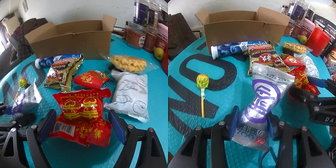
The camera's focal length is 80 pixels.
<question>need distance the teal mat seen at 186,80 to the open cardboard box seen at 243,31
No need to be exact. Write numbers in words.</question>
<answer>Seventeen centimetres</answer>
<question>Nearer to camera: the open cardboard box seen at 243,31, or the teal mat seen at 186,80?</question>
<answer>The teal mat</answer>
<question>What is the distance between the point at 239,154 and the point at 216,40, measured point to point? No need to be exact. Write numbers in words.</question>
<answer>Twenty-three centimetres</answer>
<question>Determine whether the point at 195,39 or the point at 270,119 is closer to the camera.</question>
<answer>The point at 270,119</answer>
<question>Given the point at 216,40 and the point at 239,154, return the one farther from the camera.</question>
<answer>The point at 216,40</answer>
